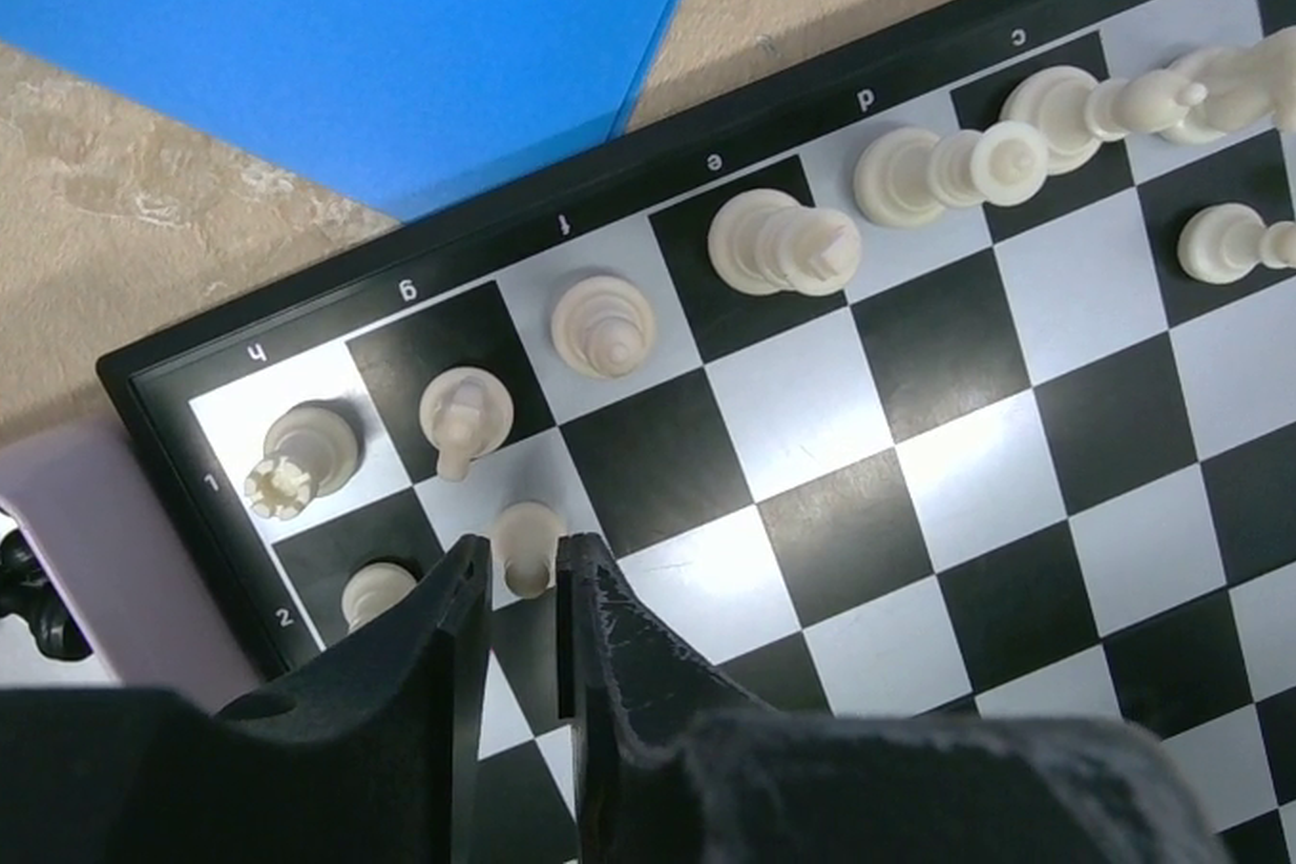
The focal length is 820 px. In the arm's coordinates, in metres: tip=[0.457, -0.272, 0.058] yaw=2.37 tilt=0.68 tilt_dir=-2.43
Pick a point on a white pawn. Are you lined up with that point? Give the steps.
White pawn: at (1226, 243)
Where the gripper would land if lowered straight down: (534, 524)
Error right in the picture ≈ 0.136 m
Error up in the picture ≈ 0.057 m
Picture right, in the arm's axes = (cos(yaw), sin(yaw)) = (cos(2.37), sin(2.37)) = (-0.717, 0.697)
Picture up, in the arm's axes = (-sin(yaw), cos(yaw)) = (-0.697, -0.717)
Move = error right · picture right + error up · picture up = 0.136 · (-0.717, 0.697) + 0.057 · (-0.697, -0.717) = (-0.137, 0.054) m
Goal = tip + move = (0.457, -0.272) + (-0.137, 0.054) = (0.320, -0.218) m
Length of the move = √((-0.137)² + 0.054²) = 0.147 m
Lined up (within 0.02 m)? 0.147 ≥ 0.02, so no
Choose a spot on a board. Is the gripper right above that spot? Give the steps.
Board: at (974, 487)
Where the gripper would land if lowered straight down: (534, 524)
Error right in the picture ≈ 0.093 m
Error up in the picture ≈ 0.006 m
Picture right, in the arm's axes = (cos(yaw), sin(yaw)) = (cos(2.37), sin(2.37)) = (-0.717, 0.697)
Picture up, in the arm's axes = (-sin(yaw), cos(yaw)) = (-0.697, -0.717)
Move = error right · picture right + error up · picture up = 0.093 · (-0.717, 0.697) + 0.006 · (-0.697, -0.717) = (-0.071, 0.061) m
Goal = tip + move = (0.457, -0.272) + (-0.071, 0.061) = (0.386, -0.211) m
Length of the move = √((-0.071)² + 0.061²) = 0.094 m
Lined up (within 0.02 m)? 0.094 ≥ 0.02, so no
